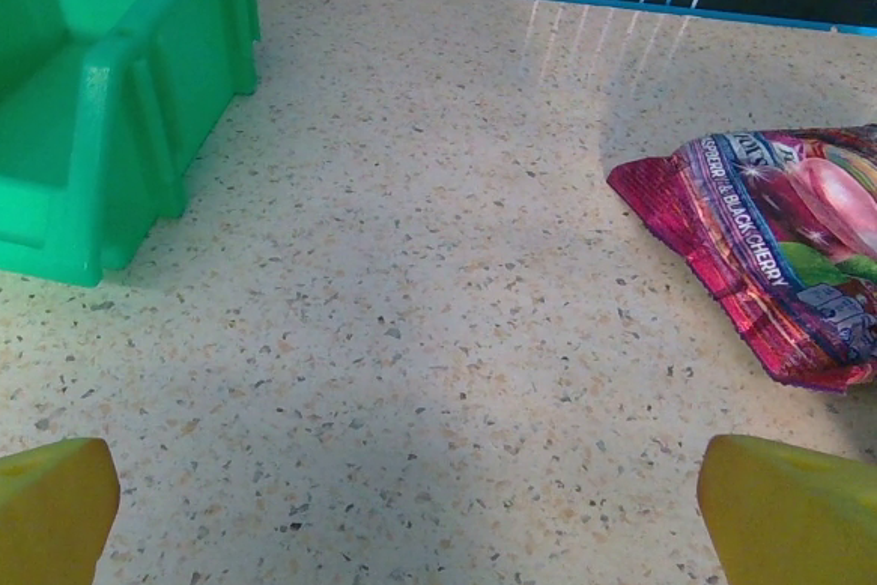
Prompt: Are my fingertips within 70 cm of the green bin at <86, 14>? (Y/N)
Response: Y

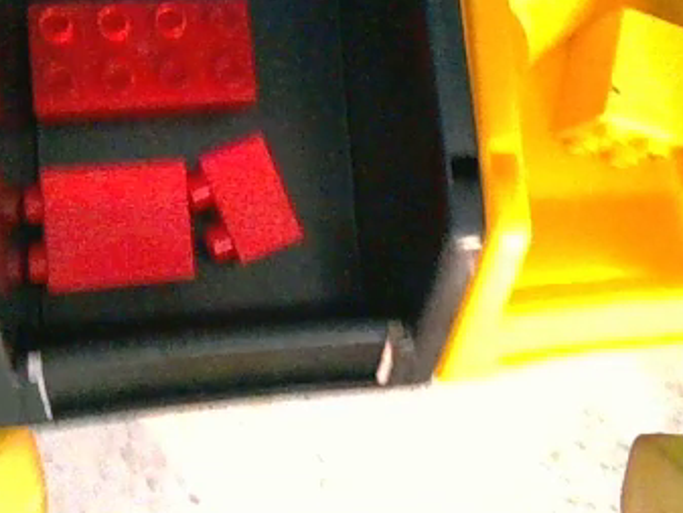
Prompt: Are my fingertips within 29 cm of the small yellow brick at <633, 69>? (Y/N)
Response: Y

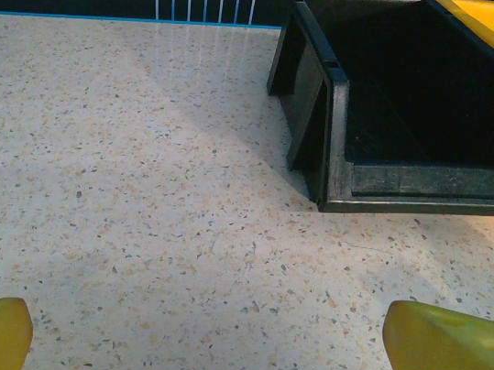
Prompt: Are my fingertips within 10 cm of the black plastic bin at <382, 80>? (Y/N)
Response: N

